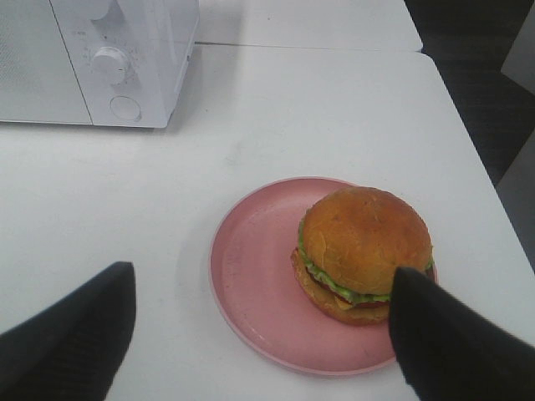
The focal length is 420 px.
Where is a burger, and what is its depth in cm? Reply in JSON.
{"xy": [365, 251], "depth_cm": 30.9}
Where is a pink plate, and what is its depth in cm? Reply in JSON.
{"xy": [252, 276], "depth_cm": 39.2}
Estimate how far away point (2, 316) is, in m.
0.37
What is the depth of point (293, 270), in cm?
39.8
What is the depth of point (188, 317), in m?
0.37
